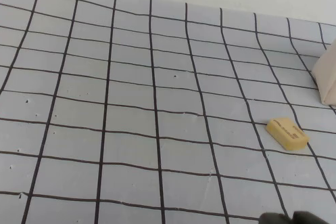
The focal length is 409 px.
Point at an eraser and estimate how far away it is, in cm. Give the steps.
Pixel: (287, 133)
Opposite edges: (272, 119), (302, 149)
Span in pixels = sqrt((302 - 272)^2 + (149 - 119)^2) = 42 px
Physical span ≈ 4.2 cm
Distance from the camera = focal length * physical span / span in pixels = 409 * 4.2 / 42 = 40.9 cm
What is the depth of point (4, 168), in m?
0.328
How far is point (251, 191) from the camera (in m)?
0.358
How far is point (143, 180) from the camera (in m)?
0.343
